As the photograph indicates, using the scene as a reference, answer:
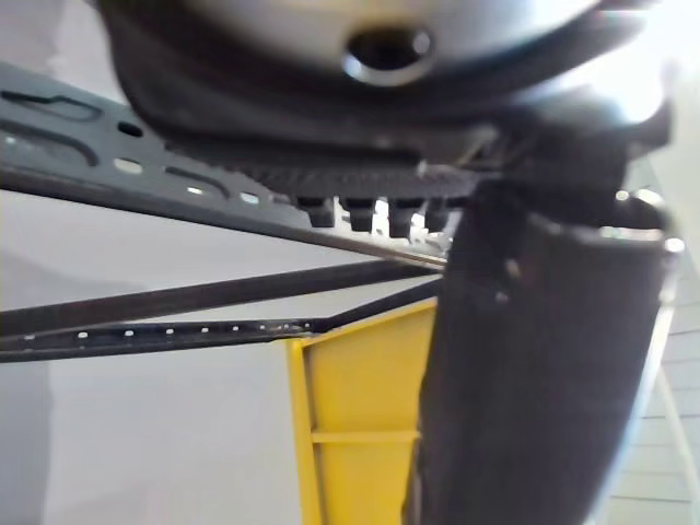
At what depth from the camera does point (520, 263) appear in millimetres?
51

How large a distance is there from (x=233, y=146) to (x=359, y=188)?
0.026 metres

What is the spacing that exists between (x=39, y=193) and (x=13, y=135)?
2.2 cm

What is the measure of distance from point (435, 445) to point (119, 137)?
0.176m

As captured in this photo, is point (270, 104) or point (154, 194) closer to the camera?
point (270, 104)

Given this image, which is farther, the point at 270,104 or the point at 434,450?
the point at 434,450

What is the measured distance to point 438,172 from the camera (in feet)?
0.199

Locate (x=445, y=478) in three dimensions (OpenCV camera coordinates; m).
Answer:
(0.019, 0.045, 0.074)

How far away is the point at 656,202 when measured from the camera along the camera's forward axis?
4.8 centimetres

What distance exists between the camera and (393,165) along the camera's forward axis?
0.060 m

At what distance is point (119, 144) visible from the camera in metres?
0.144

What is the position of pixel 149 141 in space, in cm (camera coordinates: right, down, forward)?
(-10.2, -6.6, 15.5)

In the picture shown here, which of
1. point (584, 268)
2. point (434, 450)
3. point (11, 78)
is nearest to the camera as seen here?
point (584, 268)

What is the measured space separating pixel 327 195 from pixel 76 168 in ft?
0.394

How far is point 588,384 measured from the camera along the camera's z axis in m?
0.053

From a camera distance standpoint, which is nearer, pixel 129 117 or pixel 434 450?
pixel 434 450

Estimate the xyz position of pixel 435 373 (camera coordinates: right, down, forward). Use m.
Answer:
(0.016, 0.021, 0.072)

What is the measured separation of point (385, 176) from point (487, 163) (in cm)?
1.9

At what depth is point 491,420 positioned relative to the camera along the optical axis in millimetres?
64

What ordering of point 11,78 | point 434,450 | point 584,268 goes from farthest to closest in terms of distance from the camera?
1. point 11,78
2. point 434,450
3. point 584,268

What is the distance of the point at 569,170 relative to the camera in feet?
0.167

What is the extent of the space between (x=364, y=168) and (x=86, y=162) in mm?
137

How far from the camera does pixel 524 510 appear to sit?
0.067 metres
